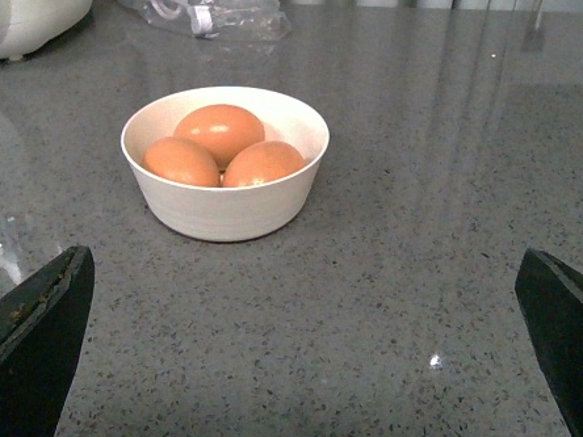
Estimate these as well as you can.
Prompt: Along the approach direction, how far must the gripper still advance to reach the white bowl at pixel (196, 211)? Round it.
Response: Around 14 centimetres forward.

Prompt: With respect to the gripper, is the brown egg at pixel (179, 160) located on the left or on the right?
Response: That's left.

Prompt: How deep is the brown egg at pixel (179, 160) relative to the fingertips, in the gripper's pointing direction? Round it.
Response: 17 centimetres in the pointing direction.

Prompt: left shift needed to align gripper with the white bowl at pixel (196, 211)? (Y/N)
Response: Y

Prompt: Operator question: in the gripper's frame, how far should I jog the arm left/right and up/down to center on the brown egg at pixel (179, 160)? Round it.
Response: Shift 5 centimetres left and 8 centimetres down.

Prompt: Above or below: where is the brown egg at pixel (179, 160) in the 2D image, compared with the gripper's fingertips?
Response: In the 2D image, the brown egg at pixel (179, 160) is above the gripper's fingertips.

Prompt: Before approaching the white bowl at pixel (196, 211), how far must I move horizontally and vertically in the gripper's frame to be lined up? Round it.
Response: You'd move 4 centimetres left and 10 centimetres down.

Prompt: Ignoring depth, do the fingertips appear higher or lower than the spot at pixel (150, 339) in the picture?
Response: The fingertips are higher in the picture.

